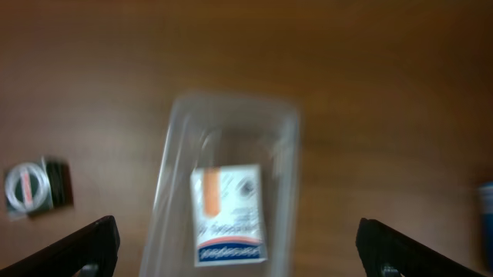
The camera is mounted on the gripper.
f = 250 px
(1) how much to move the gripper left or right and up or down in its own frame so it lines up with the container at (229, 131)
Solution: 20mm to the left, then 57mm down.
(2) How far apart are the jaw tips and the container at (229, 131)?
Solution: 236mm.
